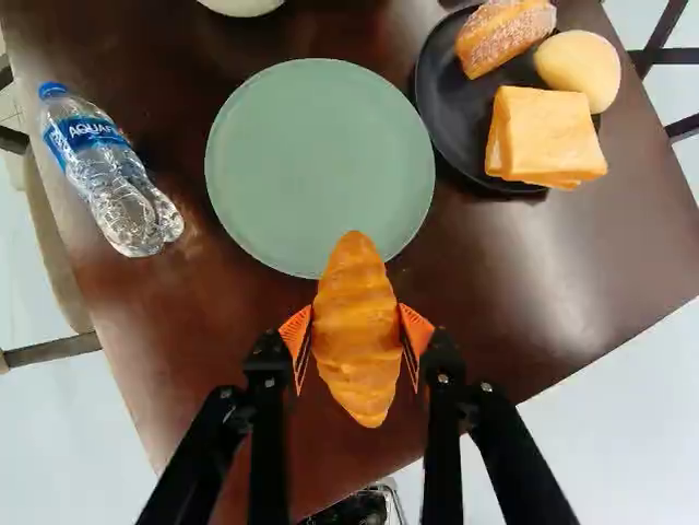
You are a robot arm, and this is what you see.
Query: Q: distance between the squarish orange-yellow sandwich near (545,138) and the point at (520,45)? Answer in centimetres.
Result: 11.6 cm.
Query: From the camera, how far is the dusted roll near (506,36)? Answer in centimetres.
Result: 28.4 cm.
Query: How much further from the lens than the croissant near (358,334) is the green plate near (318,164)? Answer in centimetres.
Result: 13.8 cm.
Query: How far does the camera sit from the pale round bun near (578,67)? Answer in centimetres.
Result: 29.5 cm.
